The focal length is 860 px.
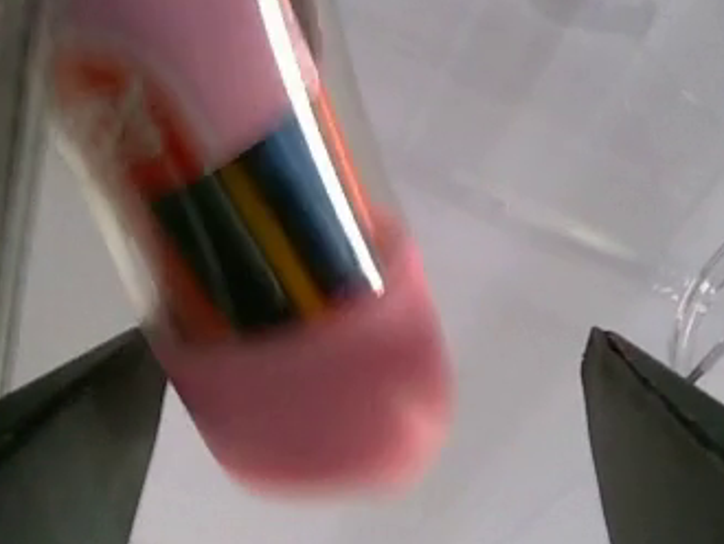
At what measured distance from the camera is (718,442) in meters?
0.092

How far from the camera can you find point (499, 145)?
31.8 centimetres

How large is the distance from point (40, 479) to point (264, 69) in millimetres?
58

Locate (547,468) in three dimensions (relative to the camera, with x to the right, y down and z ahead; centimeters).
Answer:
(10.8, 11.4, 49.9)

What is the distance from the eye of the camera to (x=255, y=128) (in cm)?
11.5

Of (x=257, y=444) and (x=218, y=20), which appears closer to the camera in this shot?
(x=218, y=20)

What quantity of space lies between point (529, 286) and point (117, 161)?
0.906 ft

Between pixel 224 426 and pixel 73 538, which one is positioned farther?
pixel 224 426

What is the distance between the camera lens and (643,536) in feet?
0.368

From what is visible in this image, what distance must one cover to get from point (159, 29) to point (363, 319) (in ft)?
0.161

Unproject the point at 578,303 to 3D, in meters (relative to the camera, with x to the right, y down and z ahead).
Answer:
(0.096, 0.014, 0.377)

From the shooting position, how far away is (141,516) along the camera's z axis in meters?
0.635

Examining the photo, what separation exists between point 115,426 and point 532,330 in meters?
0.293

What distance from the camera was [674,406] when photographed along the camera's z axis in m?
0.104

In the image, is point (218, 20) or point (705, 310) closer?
point (218, 20)

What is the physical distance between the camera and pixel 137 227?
0.407ft

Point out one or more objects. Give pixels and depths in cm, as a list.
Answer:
- chunky pink tube (255, 194): 11.8 cm

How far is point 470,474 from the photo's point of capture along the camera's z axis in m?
0.516
